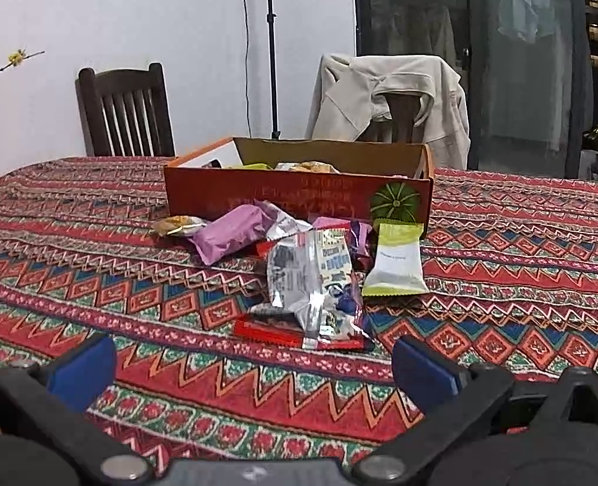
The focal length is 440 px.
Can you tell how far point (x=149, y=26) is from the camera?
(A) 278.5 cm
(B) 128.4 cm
B
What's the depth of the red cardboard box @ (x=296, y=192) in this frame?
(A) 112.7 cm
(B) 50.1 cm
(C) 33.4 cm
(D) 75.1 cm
B
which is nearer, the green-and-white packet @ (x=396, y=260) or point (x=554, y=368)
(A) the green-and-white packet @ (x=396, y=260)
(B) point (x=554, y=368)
B
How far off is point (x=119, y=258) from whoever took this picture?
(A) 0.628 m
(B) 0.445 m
B
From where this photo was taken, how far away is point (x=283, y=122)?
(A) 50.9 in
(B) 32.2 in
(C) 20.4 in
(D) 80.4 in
D
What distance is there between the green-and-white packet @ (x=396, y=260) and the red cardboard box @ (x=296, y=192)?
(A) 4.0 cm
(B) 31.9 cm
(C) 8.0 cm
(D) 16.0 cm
D
